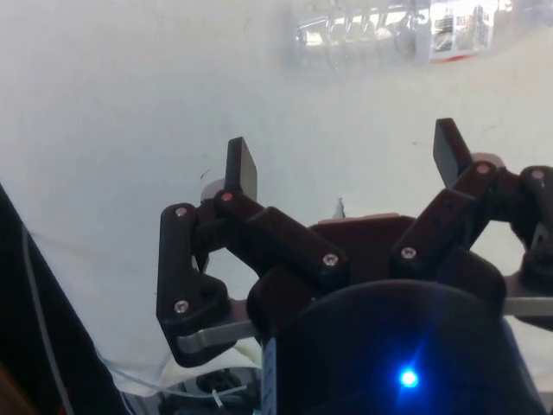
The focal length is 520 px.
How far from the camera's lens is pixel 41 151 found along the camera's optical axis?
1.832ft

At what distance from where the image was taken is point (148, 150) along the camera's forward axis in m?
0.56

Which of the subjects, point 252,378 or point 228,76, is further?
point 252,378

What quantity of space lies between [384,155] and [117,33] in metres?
0.28

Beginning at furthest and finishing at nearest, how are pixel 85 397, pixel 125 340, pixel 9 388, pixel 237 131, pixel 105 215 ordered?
pixel 85 397 → pixel 9 388 → pixel 125 340 → pixel 105 215 → pixel 237 131

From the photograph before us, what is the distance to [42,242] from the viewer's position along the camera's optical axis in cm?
64.3

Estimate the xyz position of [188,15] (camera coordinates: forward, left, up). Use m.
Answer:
(0.463, 0.078, 0.177)

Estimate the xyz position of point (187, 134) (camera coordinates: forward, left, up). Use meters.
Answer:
(0.542, 0.093, 0.085)

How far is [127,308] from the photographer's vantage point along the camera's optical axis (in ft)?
2.37

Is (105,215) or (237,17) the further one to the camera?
(105,215)

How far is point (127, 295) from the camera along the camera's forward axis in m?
0.70

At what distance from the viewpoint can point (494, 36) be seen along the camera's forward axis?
41.1 cm

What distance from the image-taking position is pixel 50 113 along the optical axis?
0.53 metres

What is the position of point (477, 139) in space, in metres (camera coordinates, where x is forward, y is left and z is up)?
(0.537, -0.203, 0.078)

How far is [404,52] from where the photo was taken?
1.578ft

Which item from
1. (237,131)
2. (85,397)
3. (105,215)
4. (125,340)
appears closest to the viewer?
(237,131)

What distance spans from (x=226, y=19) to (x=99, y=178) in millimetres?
231

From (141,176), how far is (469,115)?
34.8 centimetres

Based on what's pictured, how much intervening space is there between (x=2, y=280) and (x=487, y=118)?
704mm

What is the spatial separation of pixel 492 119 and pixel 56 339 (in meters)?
0.67

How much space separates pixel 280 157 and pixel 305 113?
0.06 meters

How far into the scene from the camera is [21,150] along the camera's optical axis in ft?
1.83

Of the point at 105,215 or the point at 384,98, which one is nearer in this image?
the point at 384,98
